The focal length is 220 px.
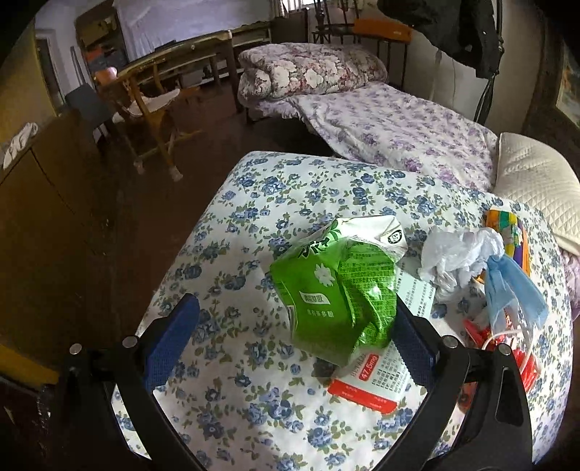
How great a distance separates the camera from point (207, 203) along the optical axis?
100.6 cm

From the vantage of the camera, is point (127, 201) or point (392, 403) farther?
point (127, 201)

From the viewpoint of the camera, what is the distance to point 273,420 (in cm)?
10.7

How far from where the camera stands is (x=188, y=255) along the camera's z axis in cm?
19.2

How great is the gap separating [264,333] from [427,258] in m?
0.12

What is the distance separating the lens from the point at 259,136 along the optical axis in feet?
4.42

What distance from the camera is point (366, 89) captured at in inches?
39.66

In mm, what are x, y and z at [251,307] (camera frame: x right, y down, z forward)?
(-29, 56, 160)

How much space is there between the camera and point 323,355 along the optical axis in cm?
11.0

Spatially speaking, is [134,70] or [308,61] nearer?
[134,70]

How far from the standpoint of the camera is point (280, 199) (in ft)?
0.74

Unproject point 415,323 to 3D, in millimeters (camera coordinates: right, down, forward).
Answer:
(52, 38, 77)

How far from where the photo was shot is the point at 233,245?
0.20 metres

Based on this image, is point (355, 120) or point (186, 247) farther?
point (355, 120)

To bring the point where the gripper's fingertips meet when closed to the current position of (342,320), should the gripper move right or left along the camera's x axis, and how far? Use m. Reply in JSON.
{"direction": "right", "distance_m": 0.025}

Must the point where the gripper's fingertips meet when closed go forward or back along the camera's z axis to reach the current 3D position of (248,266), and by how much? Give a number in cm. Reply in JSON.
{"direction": "forward", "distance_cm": 5.1}

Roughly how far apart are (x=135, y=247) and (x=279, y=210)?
98.4 cm

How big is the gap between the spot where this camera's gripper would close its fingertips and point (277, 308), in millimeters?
36

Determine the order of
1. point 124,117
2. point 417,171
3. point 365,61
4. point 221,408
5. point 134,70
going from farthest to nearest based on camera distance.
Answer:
point 365,61 → point 124,117 → point 134,70 → point 417,171 → point 221,408

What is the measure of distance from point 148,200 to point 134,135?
21.53 inches

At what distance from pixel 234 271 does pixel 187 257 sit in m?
0.05

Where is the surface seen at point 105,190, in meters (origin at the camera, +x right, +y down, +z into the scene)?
(-1.343, -0.304, 1.187)

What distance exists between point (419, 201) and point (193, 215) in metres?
0.95

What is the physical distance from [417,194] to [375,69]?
49.04 inches

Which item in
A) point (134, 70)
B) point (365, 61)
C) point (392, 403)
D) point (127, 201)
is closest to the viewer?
point (392, 403)

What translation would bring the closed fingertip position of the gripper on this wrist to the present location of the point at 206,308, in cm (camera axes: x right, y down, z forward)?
(-6.6, 2.6, 3.0)

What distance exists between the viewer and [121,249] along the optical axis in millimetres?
874
